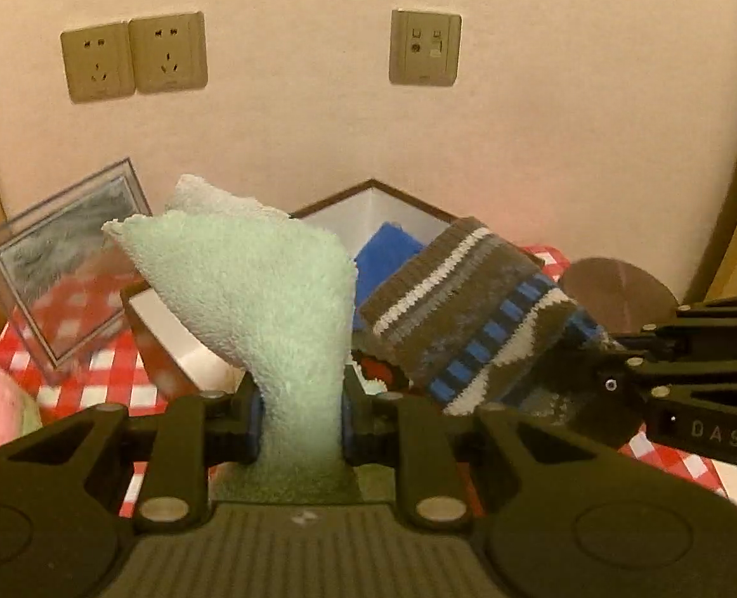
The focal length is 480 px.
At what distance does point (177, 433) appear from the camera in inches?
3.11

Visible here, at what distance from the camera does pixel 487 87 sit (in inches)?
21.26

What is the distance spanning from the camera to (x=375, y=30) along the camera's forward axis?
47.3 centimetres

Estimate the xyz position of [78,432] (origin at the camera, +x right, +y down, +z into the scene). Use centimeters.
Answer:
(-5.3, 2.7, 7.4)

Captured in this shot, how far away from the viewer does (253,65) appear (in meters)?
0.471

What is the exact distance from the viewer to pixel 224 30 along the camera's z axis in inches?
17.25

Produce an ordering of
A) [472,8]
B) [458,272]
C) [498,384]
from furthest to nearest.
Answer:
[472,8], [458,272], [498,384]

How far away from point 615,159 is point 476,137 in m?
0.255

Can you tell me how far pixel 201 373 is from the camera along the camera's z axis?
46.2 cm

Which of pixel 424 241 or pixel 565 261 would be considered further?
pixel 565 261

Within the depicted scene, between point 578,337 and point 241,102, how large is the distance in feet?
1.496

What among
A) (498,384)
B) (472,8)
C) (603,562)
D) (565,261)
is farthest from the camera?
(565,261)

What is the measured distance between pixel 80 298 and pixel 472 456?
48.9 cm

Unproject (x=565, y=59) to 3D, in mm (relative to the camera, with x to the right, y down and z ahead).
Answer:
(273, -307, 532)

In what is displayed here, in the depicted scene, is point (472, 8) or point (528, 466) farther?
point (472, 8)

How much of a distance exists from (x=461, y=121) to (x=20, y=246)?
20.95 inches

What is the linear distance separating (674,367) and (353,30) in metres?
0.473

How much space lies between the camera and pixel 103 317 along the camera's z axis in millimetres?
480

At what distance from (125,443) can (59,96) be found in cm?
54.2

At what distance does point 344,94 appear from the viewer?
51.5 cm

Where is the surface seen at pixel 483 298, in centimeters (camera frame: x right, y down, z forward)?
(5.4, 0.0, 21.9)

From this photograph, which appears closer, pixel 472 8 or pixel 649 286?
pixel 649 286

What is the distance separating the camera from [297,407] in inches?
4.17
